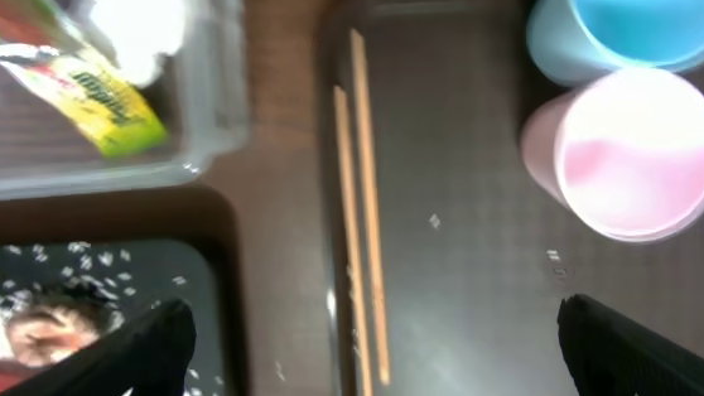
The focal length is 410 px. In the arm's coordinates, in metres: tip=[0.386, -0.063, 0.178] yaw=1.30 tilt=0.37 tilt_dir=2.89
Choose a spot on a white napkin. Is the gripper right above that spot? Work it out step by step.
White napkin: pixel (135, 14)
Spot straight below the gripper: (376, 200)
Gap right in the picture ≈ -0.148 m
Gap up in the picture ≈ 0.115 m
Picture right, in the arm's axes = (cos(yaw), sin(yaw)) = (cos(1.30), sin(1.30)) = (0.267, 0.964)
Picture up, in the arm's axes = (-sin(yaw), cos(yaw)) = (-0.964, 0.267)
Move = gap right × picture right + gap up × picture up = -0.148 × (0.267, 0.964) + 0.115 × (-0.964, 0.267) = (-0.150, -0.112) m
New position = tip + move = (0.386, -0.063) + (-0.150, -0.112) = (0.236, -0.175) m
Distance to move = √((-0.150)² + (-0.112)²) = 0.187 m
Lined up (within 0.02 m)? 0.187 ≥ 0.02, so no
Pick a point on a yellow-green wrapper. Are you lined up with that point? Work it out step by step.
Yellow-green wrapper: pixel (77, 66)
Spot straight below the gripper: (376, 200)
Gap right in the picture ≈ -0.171 m
Gap up in the picture ≈ 0.080 m
Picture right, in the arm's axes = (cos(yaw), sin(yaw)) = (cos(1.30), sin(1.30)) = (0.267, 0.964)
Picture up, in the arm's axes = (-sin(yaw), cos(yaw)) = (-0.964, 0.267)
Move = gap right × picture right + gap up × picture up = -0.171 × (0.267, 0.964) + 0.080 × (-0.964, 0.267) = (-0.123, -0.143) m
New position = tip + move = (0.386, -0.063) + (-0.123, -0.143) = (0.263, -0.206) m
Distance to move = √((-0.123)² + (-0.143)²) = 0.189 m
Lined up (within 0.02 m)? 0.189 ≥ 0.02, so no
